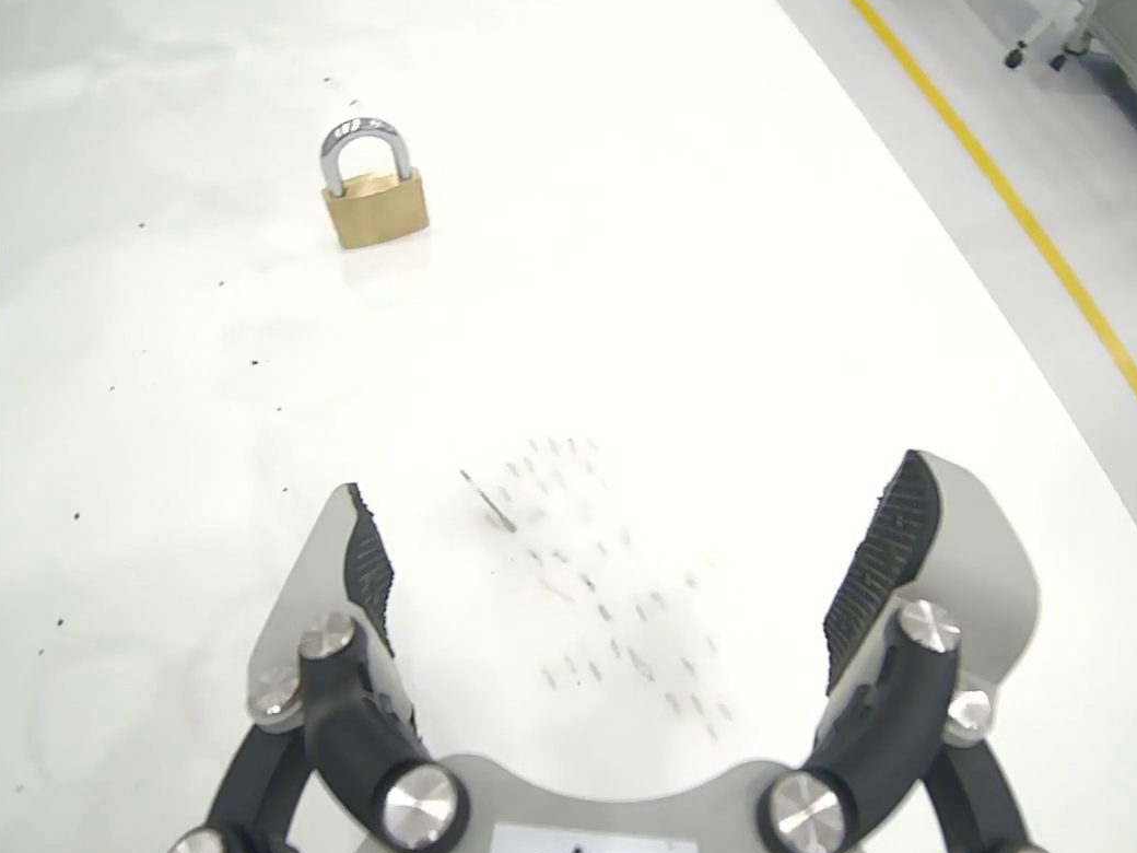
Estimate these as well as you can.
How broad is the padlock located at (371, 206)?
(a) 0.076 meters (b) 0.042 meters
(b)
